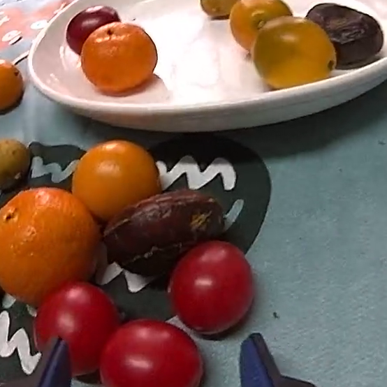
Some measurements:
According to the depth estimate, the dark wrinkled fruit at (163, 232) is 13.7cm from the camera.
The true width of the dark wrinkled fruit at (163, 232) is 2.2cm.
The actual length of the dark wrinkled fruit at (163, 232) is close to 3.9cm.
